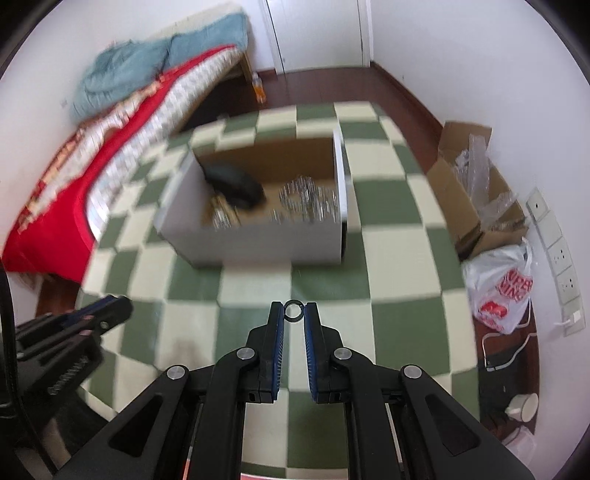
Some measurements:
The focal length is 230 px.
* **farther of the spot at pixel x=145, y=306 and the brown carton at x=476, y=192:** The brown carton at x=476, y=192
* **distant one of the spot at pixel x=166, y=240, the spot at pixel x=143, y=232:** The spot at pixel x=143, y=232
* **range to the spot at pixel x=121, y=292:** 251 mm
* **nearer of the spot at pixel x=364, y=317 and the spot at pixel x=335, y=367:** The spot at pixel x=335, y=367
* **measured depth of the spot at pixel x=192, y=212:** 253 mm
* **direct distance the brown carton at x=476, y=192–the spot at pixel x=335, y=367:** 866 mm
